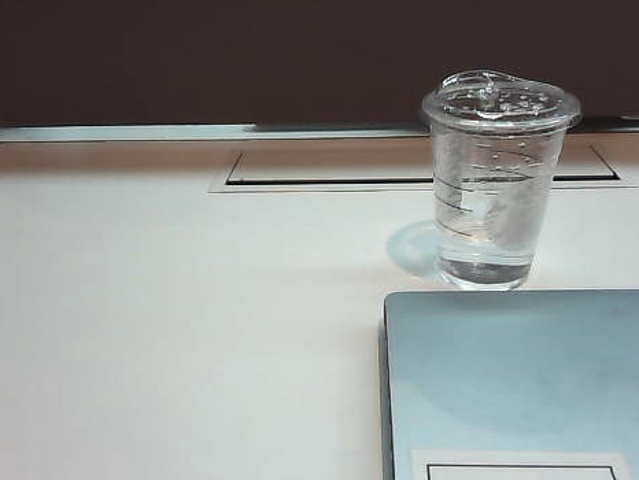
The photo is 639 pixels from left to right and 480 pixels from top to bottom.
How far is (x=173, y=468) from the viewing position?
0.295 metres

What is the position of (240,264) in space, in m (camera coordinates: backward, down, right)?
(-0.470, 0.018, -0.060)

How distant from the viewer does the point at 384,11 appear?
0.643 metres

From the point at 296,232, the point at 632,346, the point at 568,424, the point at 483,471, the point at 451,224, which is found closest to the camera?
the point at 483,471

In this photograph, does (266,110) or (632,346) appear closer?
(632,346)

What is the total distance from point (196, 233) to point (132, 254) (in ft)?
0.181

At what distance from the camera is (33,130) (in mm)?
750

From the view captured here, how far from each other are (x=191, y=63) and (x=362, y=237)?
1.044ft

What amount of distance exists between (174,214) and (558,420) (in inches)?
14.81

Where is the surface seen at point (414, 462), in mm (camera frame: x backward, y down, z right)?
(-266, 97, 41)

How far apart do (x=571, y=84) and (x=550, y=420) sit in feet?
1.575

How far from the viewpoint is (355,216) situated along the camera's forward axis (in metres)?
0.536

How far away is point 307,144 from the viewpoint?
70.9 centimetres

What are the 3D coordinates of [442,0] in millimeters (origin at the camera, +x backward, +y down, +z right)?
(-633, -239, 123)

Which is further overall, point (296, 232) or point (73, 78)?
point (73, 78)

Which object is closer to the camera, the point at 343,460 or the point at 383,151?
the point at 343,460

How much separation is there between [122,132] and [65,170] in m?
0.100

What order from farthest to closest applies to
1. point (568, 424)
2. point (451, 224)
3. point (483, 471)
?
point (451, 224), point (568, 424), point (483, 471)

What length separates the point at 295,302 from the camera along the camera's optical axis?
42.0cm

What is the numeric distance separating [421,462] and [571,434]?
0.232 feet

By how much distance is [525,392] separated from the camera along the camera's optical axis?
30.3 centimetres

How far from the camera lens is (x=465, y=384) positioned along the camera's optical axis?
310 millimetres

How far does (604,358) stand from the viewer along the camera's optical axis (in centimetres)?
32.2
